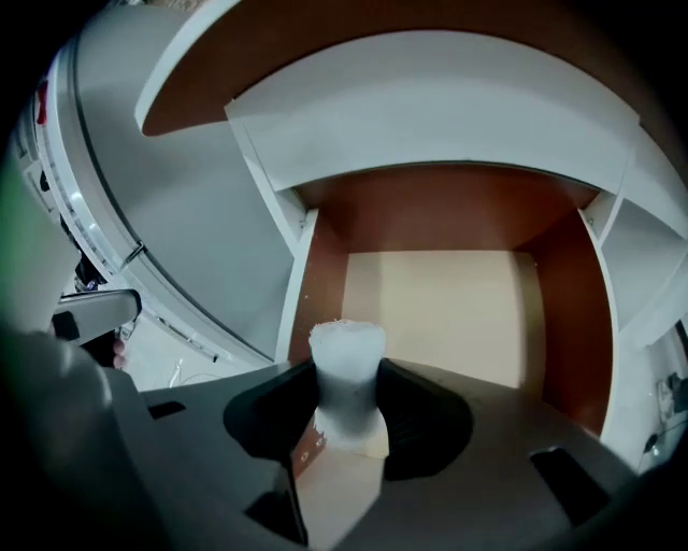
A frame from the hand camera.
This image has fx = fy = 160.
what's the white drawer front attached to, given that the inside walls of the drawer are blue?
the inside walls are brown, not blue
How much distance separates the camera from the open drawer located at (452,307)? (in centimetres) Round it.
around 17 cm
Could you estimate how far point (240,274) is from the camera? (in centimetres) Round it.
around 50 cm
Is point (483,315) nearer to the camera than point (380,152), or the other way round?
point (380,152)
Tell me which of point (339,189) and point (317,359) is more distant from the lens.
point (339,189)
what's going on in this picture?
a gripper is holding a whitish object over an open, empty drawer with brown sides and a pale bottom.
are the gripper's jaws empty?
no, there's a whitish object between them.
